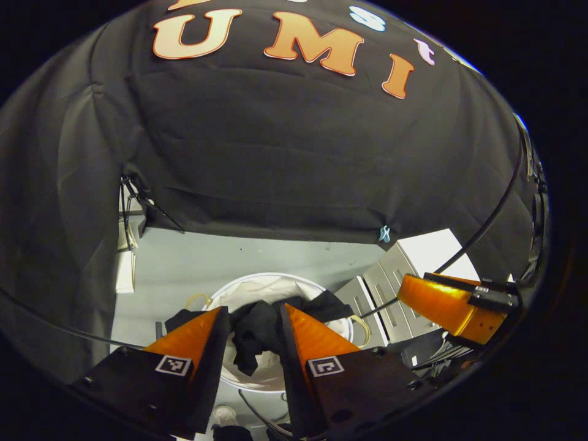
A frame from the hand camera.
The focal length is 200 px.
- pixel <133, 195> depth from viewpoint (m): 0.662
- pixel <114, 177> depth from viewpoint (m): 0.514
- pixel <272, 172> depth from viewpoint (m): 0.849
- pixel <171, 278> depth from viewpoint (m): 0.733
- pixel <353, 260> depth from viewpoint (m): 1.333
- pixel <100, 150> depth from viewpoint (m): 0.397
